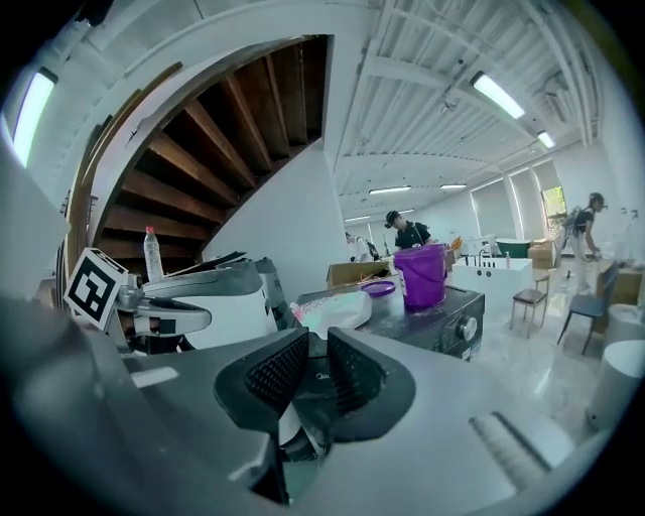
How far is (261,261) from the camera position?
4.083 ft

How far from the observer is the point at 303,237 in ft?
5.519

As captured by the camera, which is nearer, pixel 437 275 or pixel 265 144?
pixel 437 275

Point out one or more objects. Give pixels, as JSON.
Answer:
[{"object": "round knob", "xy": [465, 328]}]

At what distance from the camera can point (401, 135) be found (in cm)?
185.4

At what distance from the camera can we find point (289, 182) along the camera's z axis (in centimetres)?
164.8

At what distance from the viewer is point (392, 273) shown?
1236 mm

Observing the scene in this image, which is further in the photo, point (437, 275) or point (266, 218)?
point (266, 218)

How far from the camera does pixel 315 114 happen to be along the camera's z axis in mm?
1312

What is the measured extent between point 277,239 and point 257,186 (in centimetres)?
64.2

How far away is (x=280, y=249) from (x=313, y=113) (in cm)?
154.5

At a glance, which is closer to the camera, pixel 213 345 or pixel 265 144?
pixel 213 345

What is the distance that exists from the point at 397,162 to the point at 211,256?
3.555 metres

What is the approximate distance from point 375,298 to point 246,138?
4.703ft

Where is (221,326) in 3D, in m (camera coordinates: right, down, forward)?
(-0.325, 0.233, 0.415)

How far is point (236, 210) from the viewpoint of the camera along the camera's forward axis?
1.558m

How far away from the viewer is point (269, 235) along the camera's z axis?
1.630 m

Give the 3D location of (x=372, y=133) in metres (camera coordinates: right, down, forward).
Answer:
(0.728, -1.734, 1.804)
